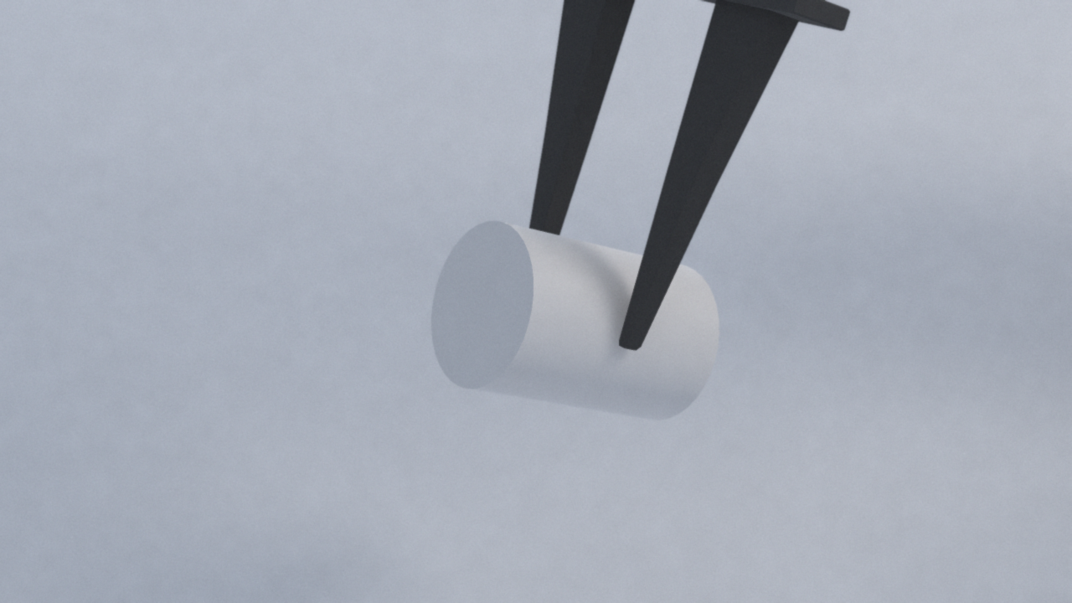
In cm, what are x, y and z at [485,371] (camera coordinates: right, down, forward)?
(-1.4, 1.9, 52.2)

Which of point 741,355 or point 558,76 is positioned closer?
point 558,76

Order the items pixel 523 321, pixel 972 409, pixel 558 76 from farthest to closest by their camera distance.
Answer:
pixel 972 409
pixel 558 76
pixel 523 321

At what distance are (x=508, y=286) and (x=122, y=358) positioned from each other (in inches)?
9.53

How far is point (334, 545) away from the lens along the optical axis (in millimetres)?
627

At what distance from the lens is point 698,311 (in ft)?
1.800

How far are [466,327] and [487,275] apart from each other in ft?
0.053

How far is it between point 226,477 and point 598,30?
0.212 meters

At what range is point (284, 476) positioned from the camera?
2.149 feet

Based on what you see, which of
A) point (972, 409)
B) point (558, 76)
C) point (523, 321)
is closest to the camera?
point (523, 321)

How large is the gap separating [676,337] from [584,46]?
0.091 metres

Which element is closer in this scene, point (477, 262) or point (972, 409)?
point (477, 262)

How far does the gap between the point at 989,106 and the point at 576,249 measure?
386mm

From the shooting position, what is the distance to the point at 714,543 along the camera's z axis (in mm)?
626

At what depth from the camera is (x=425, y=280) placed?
75.0 centimetres

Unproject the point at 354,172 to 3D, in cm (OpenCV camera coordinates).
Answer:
(-7.8, -5.5, 81.5)

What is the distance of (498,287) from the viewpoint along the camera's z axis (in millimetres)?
523

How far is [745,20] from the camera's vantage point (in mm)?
505

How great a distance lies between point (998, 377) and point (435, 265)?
223 millimetres

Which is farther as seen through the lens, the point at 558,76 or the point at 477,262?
the point at 558,76

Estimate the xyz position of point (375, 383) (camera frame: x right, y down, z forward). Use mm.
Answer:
(-59, 30, 696)

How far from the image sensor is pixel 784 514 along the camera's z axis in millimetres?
638

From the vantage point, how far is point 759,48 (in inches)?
19.75
